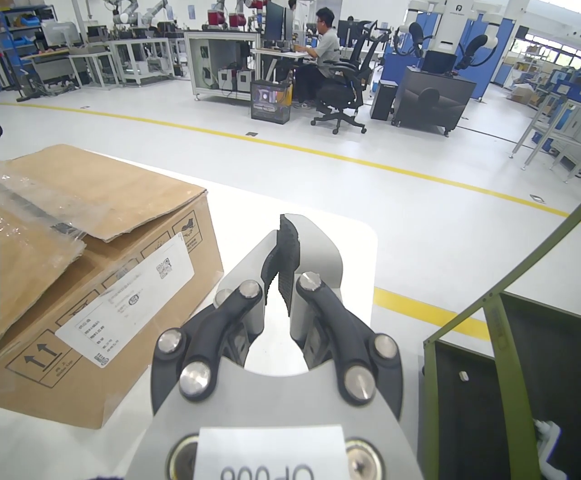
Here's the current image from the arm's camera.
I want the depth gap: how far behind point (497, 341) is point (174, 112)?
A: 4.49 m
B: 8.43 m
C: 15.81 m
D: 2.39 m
D
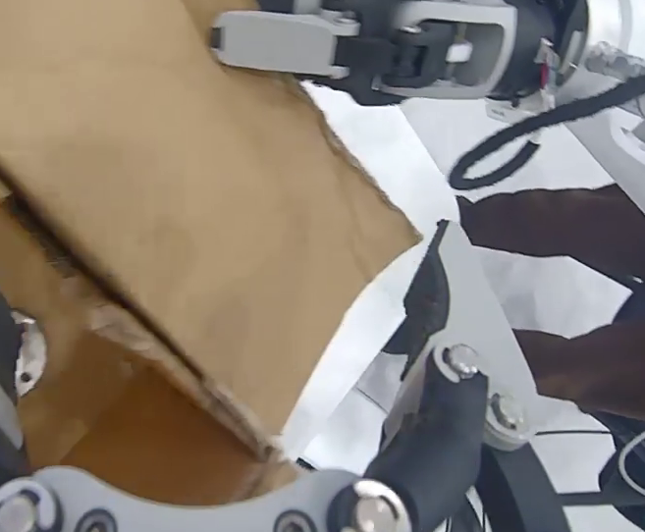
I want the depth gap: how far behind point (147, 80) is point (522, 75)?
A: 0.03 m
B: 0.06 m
B
